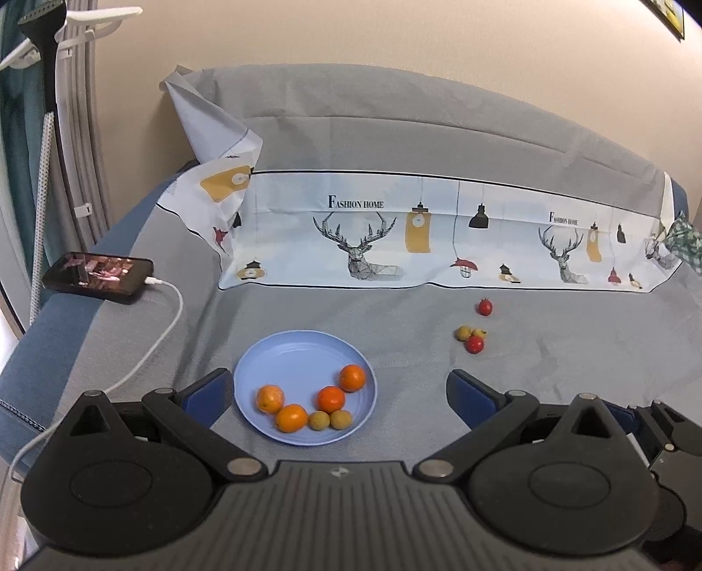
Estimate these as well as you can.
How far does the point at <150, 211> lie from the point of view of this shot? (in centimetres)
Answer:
47.7 cm or so.
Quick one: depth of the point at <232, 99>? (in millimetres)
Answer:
It's about 588 mm away.
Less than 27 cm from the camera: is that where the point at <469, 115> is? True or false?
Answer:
false
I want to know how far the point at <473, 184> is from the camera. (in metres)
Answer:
0.721 m or so.
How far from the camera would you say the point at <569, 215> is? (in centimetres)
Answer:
76.5 cm, roughly.
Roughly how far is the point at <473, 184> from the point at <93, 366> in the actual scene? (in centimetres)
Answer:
About 81.0 cm.
